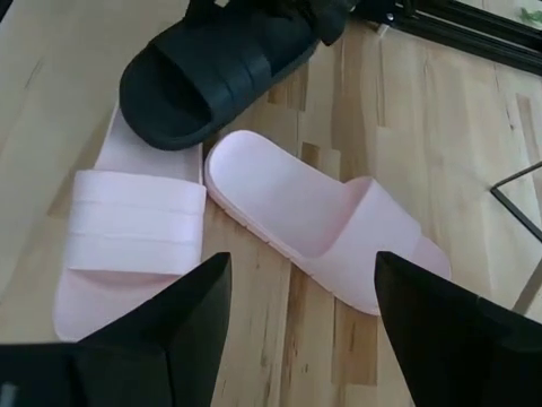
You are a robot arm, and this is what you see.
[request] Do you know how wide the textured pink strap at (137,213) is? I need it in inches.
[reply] 3.6
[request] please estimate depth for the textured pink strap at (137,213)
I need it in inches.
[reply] 10.6
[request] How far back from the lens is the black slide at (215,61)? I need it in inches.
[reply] 11.7
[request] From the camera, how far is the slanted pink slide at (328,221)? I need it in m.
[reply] 0.321
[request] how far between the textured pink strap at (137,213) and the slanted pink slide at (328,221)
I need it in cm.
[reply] 15.7
